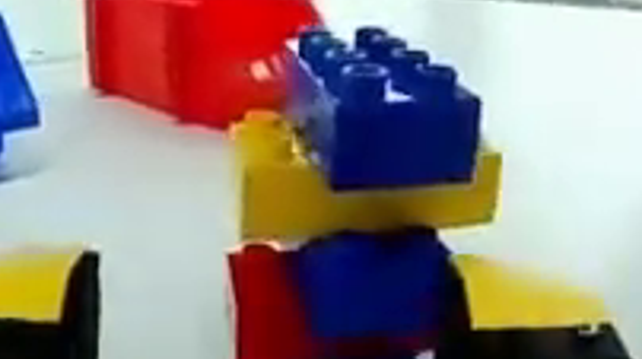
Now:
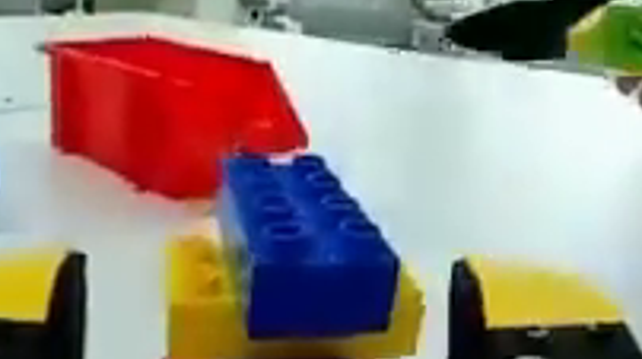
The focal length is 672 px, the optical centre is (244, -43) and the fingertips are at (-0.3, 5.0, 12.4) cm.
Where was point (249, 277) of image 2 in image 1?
[326, 129]
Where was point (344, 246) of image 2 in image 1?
[422, 85]
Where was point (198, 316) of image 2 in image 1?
[274, 181]
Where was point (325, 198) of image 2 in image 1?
[395, 51]
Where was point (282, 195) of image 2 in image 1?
[351, 51]
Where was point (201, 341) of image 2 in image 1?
[277, 212]
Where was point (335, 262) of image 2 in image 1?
[414, 102]
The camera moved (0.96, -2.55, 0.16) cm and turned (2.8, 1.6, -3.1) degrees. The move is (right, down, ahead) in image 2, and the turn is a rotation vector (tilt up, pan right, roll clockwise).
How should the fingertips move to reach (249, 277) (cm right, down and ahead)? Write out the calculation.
Same point in image 1: (326, 129)
Lens distortion: too large to triangulate
Depth by eye ≈ 12.9 cm
Right of the camera ≈ 0.1 cm
Down from the camera ≈ 6.7 cm
Offset = (right, down, depth) − fingertips = (0.1, 6.7, 12.9) − (-0.3, 5.0, 12.4) = (0.4, 1.7, 0.5) cm
Would the fingertips close on that exact spot? maybe
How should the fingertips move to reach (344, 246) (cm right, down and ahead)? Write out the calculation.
Same point in image 1: (422, 85)
Lens distortion: too large to triangulate
Depth by eye ≈ 13.6 cm
Right of the camera ≈ 2.2 cm
Down from the camera ≈ 6.3 cm
Offset = (right, down, depth) − fingertips = (2.2, 6.3, 13.6) − (-0.3, 5.0, 12.4) = (2.5, 1.3, 1.2) cm
Would the fingertips close on that exact spot? maybe
